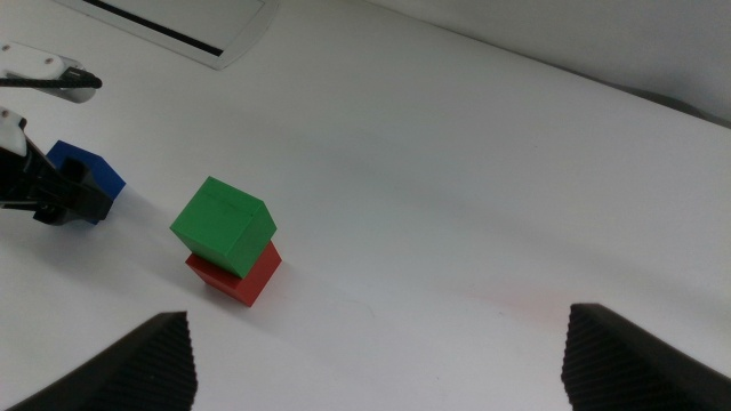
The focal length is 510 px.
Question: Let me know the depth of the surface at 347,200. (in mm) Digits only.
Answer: 501

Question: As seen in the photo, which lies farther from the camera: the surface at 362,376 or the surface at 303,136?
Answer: surface at 303,136

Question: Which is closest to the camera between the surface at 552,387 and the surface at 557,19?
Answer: surface at 552,387

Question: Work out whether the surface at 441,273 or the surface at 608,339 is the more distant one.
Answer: surface at 441,273

